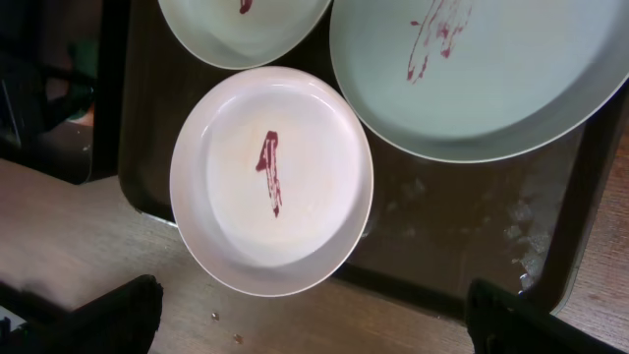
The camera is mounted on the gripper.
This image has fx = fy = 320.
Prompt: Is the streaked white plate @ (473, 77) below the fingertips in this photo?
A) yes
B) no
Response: B)

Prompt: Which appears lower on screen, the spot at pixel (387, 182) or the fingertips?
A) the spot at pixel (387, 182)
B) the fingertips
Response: B)

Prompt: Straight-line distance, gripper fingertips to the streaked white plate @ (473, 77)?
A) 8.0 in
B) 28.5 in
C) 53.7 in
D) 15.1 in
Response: A)

